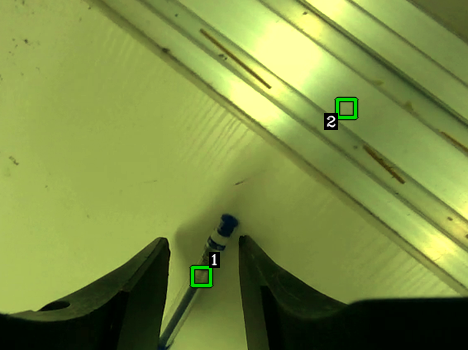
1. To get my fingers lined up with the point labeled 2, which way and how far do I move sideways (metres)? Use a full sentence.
To line the gripper up with the point labeled 2, it needs to move 0.062 metres right.
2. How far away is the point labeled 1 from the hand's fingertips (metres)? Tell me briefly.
The point labeled 1 sits 0.024 metres from the gripper's fingertips.
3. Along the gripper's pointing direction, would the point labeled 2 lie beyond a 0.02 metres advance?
yes
